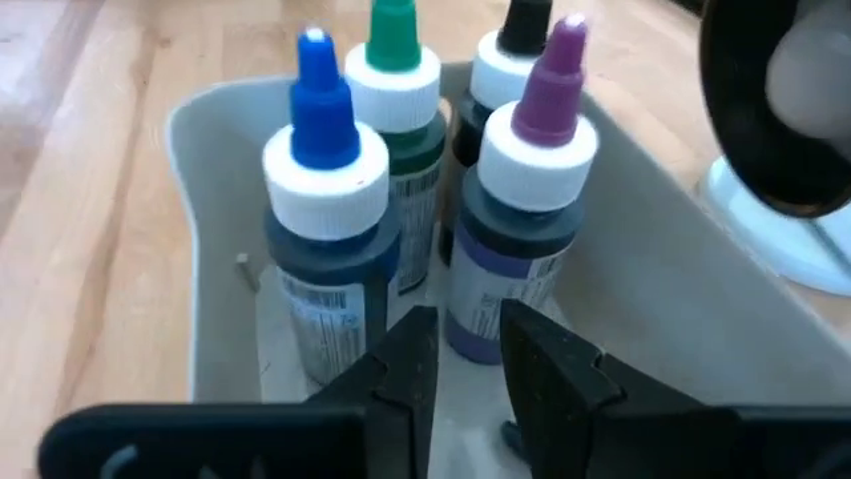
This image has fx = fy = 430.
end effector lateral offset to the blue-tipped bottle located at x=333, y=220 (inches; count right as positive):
-1.2
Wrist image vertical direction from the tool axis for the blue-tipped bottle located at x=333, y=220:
up
